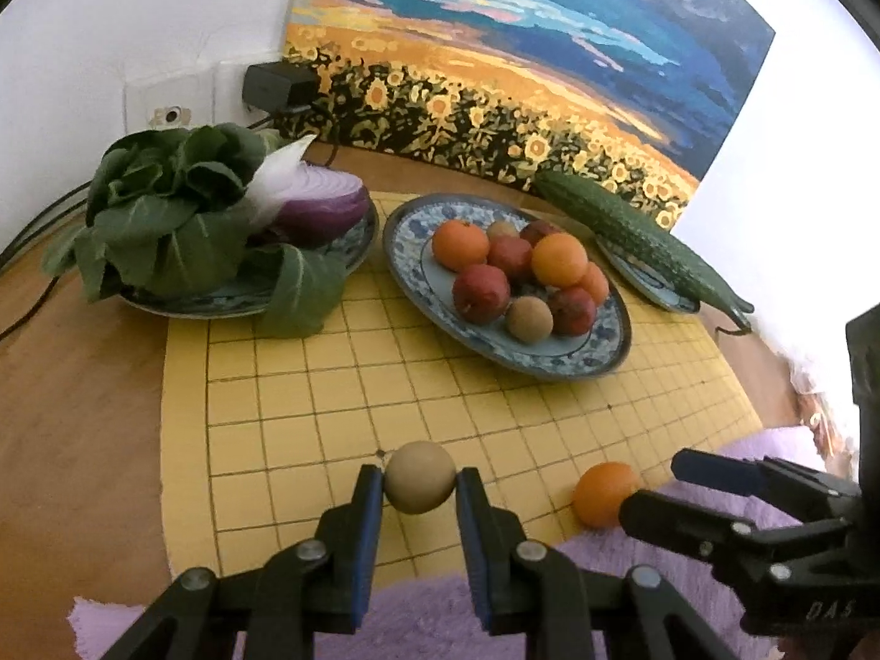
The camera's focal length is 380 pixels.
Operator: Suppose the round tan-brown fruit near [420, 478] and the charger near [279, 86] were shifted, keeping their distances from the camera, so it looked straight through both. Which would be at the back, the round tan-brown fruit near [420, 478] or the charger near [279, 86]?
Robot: the charger
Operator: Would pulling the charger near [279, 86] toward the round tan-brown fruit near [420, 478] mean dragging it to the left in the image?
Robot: no
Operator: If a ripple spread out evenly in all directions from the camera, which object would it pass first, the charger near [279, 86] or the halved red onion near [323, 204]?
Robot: the halved red onion
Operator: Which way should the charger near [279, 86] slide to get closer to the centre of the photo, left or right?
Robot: right
